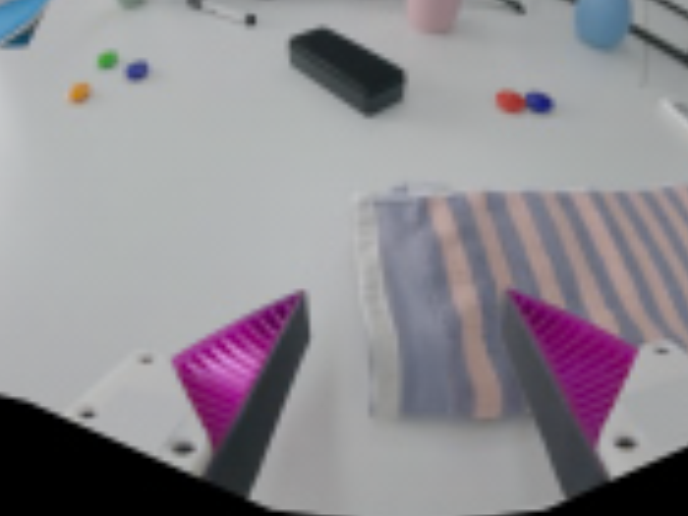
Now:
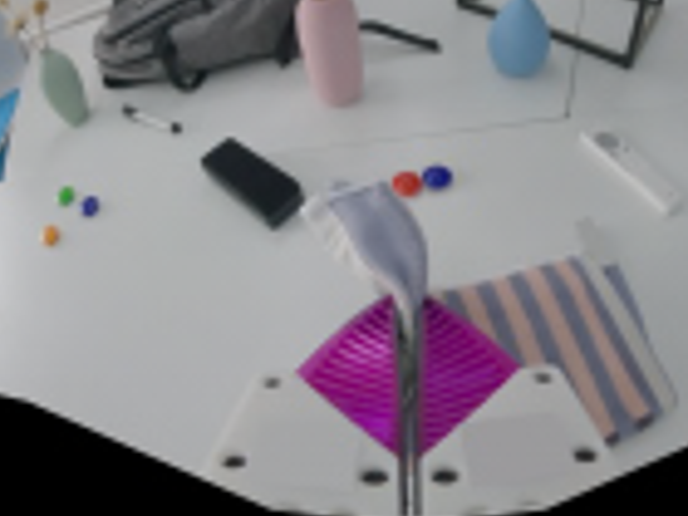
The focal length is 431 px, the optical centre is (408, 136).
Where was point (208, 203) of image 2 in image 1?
[288, 84]
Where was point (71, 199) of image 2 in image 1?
[113, 63]
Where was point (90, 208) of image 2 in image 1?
[138, 73]
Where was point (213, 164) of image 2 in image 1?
[305, 44]
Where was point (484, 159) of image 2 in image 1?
[577, 100]
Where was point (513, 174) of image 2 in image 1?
[605, 117]
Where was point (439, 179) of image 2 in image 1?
[540, 104]
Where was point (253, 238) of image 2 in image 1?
[340, 121]
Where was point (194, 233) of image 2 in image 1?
[268, 107]
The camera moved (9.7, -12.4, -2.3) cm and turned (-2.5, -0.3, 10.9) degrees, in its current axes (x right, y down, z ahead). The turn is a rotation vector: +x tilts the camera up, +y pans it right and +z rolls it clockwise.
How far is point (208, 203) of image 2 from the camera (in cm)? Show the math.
Same point in image 1: (288, 84)
Lens distortion: too large to triangulate
Depth by eye ~ 44.7 cm
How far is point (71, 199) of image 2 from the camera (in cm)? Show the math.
Same point in image 1: (113, 63)
Lens distortion: too large to triangulate
Depth by eye ~ 44.7 cm
